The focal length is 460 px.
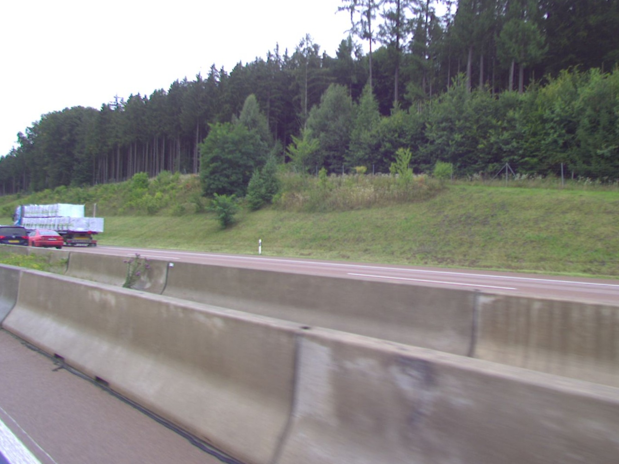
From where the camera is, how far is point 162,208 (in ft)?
222

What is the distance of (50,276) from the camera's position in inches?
457

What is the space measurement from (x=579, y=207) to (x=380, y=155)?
24.9m

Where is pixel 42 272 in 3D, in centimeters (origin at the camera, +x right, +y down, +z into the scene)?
(-638, 93, 1167)

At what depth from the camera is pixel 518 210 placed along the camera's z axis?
28.6m

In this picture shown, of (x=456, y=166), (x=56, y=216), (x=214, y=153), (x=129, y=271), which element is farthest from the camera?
(x=214, y=153)

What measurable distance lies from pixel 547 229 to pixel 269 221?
2646 centimetres

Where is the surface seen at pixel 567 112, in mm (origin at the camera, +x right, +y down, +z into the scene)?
(20534, -9201, 34935)

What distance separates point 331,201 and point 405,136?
1254cm

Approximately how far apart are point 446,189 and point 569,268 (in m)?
16.7

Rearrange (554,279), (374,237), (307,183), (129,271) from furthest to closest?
1. (307,183)
2. (374,237)
3. (554,279)
4. (129,271)

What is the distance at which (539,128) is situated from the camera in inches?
1413

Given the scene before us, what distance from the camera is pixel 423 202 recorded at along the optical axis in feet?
117

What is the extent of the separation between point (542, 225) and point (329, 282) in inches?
711

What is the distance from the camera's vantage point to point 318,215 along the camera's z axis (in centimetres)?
4164

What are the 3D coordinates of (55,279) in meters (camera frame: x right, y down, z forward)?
(-5.84, 1.06, 11.21)

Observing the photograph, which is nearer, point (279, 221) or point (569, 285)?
point (569, 285)

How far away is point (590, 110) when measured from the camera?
3273 cm

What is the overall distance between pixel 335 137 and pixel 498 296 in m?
48.1

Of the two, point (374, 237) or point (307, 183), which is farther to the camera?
point (307, 183)

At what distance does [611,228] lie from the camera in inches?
911

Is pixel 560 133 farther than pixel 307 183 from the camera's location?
No

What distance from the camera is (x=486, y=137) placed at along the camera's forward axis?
40894mm
